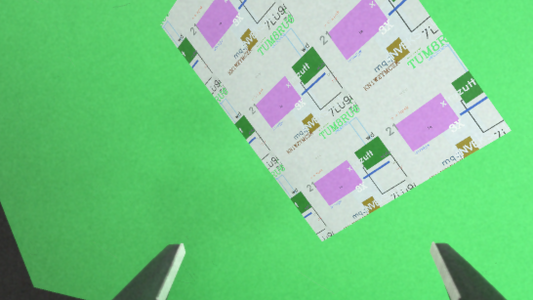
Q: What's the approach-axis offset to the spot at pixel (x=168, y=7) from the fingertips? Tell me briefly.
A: Around 0.320 m to go.
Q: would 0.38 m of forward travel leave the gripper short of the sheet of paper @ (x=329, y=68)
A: No.
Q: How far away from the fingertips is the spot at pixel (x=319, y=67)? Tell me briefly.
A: My estimate: 0.245 m.
